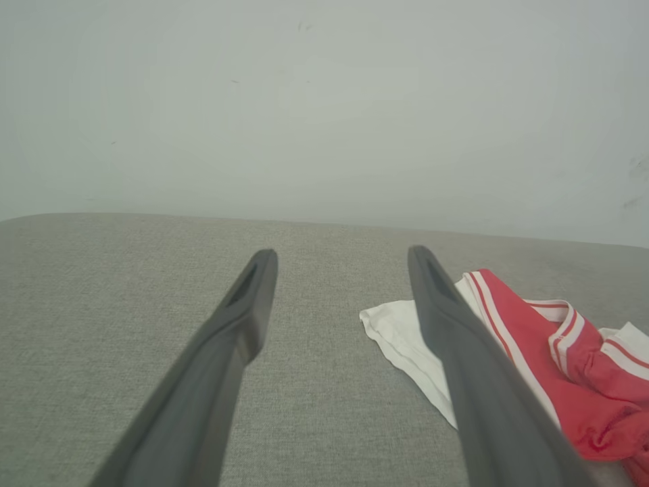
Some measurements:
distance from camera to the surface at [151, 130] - 22.8 inches
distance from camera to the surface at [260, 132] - 23.0 inches
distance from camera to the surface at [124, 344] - 10.5 inches
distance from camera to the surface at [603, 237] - 28.2 inches
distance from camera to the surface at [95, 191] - 25.0 inches
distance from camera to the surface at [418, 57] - 20.6 inches
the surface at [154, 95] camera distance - 21.7 inches
